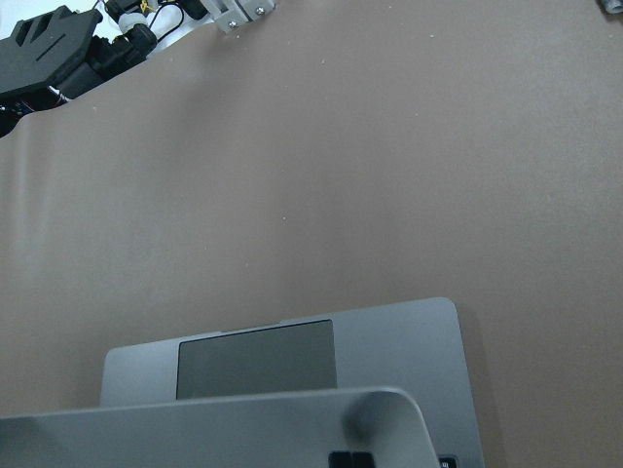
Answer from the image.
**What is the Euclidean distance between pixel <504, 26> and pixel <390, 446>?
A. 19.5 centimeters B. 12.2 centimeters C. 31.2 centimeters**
C.

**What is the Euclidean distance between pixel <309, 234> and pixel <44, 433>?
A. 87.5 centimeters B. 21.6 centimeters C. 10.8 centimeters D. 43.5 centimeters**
B.

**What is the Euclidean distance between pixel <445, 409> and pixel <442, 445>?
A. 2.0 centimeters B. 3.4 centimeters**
A.

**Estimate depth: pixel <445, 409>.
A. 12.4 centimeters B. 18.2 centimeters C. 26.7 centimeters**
C.

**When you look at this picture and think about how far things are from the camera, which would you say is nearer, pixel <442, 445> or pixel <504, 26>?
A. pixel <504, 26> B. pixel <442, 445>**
B.

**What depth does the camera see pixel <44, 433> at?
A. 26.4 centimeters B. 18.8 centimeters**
A.

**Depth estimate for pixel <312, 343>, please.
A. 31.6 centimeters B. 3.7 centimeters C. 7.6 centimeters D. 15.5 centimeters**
A.

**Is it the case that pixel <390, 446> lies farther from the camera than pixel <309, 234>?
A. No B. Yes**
A.

